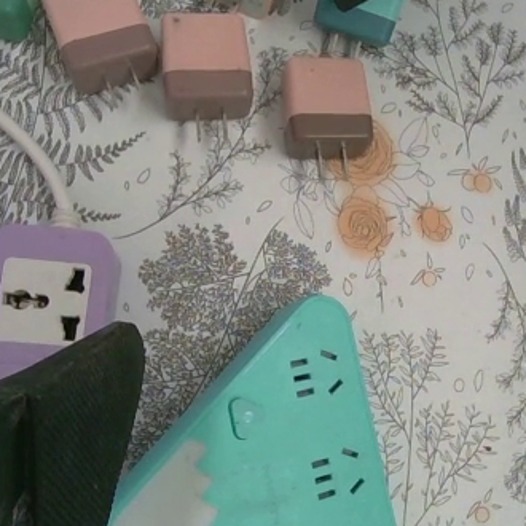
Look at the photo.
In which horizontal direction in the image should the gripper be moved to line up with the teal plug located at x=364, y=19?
right
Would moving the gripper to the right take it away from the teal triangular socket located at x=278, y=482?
yep
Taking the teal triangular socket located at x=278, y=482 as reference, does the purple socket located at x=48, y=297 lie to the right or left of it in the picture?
left
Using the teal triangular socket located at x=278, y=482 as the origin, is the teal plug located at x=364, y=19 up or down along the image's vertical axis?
up
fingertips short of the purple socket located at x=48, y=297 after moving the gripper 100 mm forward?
nope
